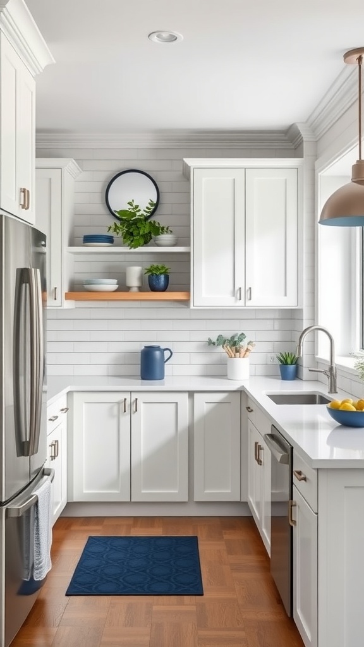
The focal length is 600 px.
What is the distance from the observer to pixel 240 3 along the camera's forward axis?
8.13ft

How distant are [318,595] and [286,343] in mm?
2653

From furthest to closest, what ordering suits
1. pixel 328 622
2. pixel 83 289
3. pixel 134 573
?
1. pixel 83 289
2. pixel 134 573
3. pixel 328 622

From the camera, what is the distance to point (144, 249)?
4258 mm

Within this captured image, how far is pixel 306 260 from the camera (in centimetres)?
420

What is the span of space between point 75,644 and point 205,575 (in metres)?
0.85

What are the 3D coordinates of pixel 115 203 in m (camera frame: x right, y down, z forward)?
(-0.50, -0.90, 4.48)

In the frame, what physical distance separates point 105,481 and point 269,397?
4.03ft

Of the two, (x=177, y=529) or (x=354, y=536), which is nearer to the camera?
(x=354, y=536)

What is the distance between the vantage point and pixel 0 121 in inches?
90.4

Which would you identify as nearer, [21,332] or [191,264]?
[21,332]

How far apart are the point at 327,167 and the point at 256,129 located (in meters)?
0.69

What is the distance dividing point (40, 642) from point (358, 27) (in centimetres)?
301

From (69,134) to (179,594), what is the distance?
125 inches

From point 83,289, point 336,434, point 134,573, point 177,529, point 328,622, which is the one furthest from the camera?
point 83,289

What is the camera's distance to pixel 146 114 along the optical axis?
3.94 meters

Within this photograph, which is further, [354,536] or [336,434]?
[336,434]

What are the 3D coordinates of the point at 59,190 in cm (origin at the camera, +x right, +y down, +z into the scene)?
(-85, -92, 414)

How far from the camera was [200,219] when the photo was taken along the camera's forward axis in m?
4.17

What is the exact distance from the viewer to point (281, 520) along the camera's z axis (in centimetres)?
265

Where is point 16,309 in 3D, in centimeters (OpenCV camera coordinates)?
(-65, -5, 234)

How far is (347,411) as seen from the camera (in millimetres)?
2529

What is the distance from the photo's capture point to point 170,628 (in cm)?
263
